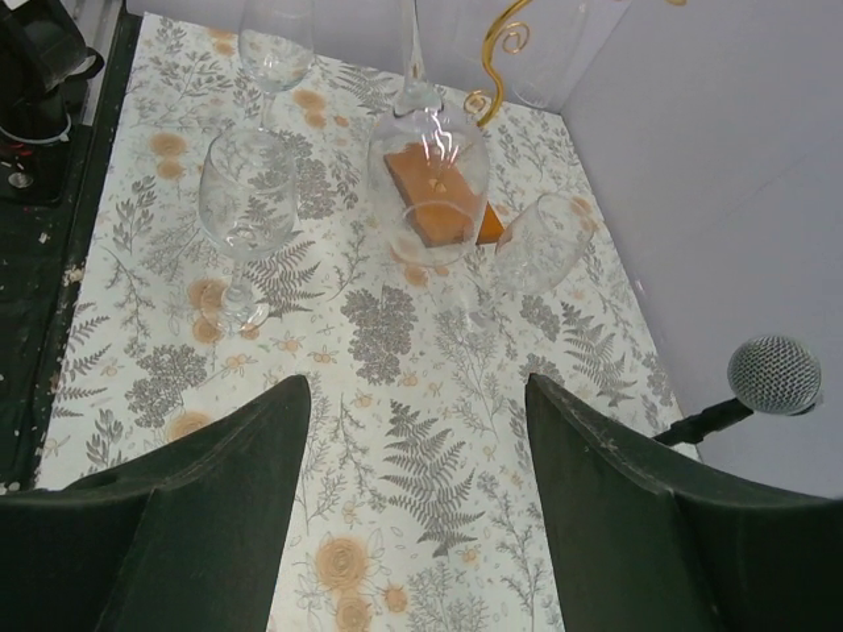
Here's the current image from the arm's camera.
### In the approach direction, what's the distance between the fingertips and the microphone stand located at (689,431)? Report lengths in inches. A rough figure will do. Leave out the unit.
6

### How much space is there between your fingertips and the patterned cloth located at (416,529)? Report lengths in inches. A rough figure will do. Leave out the unit.
15

### If the gripper were to line up with the microphone stand, would it shift left or right?
right

